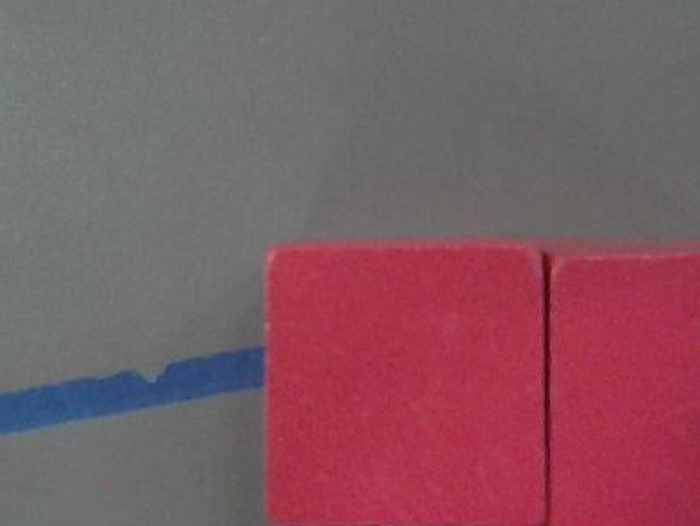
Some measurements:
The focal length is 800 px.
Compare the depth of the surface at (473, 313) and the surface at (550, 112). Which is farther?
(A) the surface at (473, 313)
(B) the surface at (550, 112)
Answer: (B) the surface at (550, 112)
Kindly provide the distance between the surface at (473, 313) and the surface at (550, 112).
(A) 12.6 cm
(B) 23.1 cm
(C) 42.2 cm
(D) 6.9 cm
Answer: (D) 6.9 cm
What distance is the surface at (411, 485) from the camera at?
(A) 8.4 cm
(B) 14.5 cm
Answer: (B) 14.5 cm
